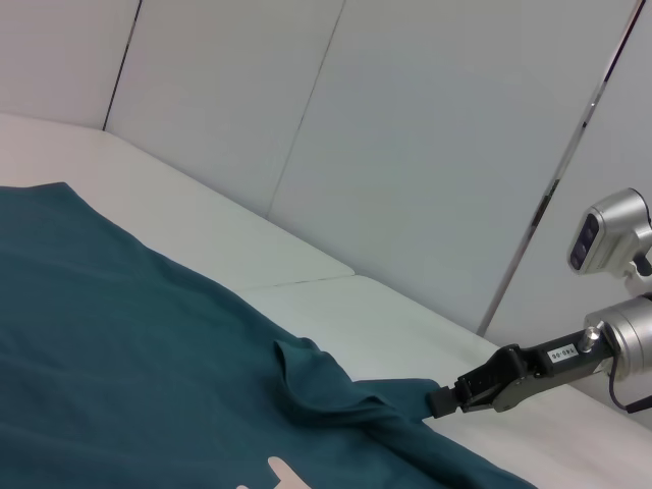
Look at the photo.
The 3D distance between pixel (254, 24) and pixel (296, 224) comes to 32.4cm.
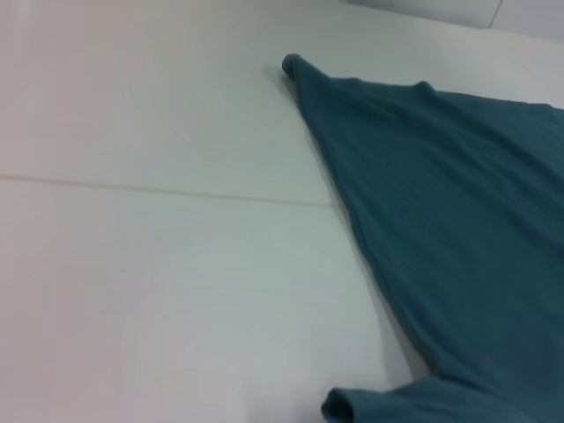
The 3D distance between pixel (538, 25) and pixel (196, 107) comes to 78.3cm.
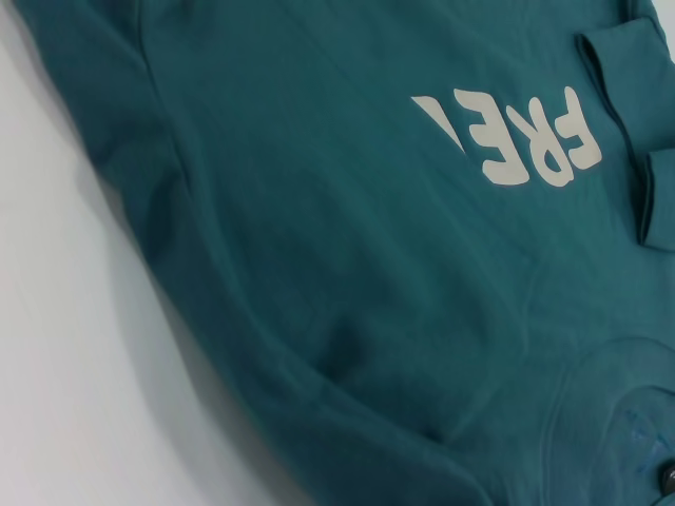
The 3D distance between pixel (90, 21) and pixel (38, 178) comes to 5.6cm.
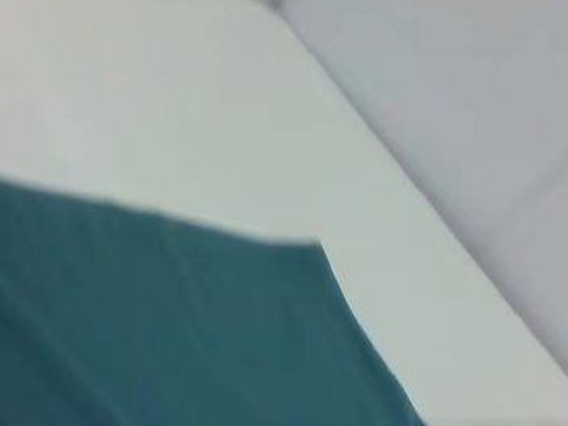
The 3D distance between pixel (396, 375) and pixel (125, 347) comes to 24.3cm.
